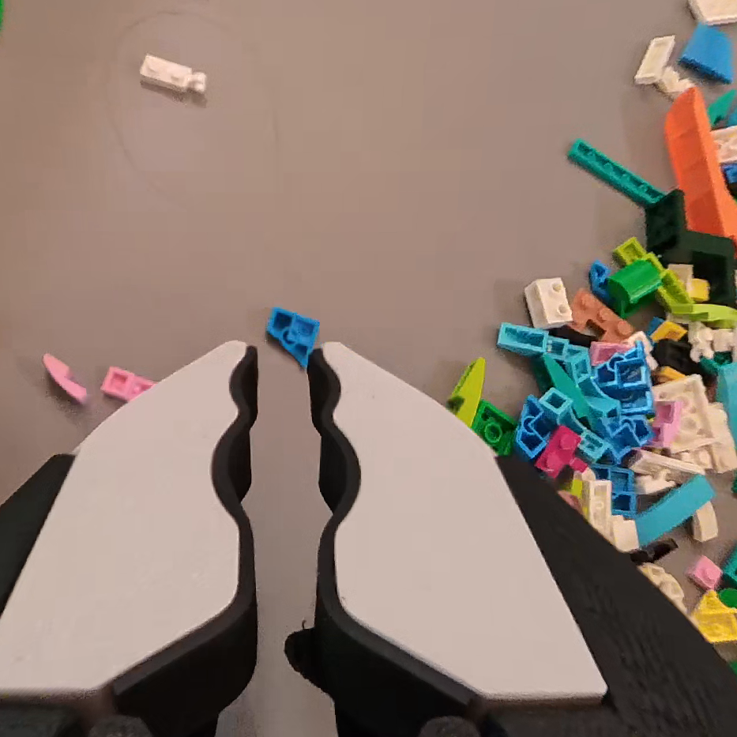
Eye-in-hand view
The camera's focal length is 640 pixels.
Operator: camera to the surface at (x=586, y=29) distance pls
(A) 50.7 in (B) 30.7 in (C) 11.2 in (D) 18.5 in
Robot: (C) 11.2 in
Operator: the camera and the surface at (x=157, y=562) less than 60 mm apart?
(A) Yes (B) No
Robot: (B) No
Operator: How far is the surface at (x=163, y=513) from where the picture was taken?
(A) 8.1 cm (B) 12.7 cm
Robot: (A) 8.1 cm
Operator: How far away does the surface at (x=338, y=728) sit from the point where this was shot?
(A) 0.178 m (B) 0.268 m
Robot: (A) 0.178 m
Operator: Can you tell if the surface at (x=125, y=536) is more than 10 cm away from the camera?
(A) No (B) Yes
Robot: (A) No
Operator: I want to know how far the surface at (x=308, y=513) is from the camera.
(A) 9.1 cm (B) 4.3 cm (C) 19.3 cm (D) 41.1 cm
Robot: (C) 19.3 cm
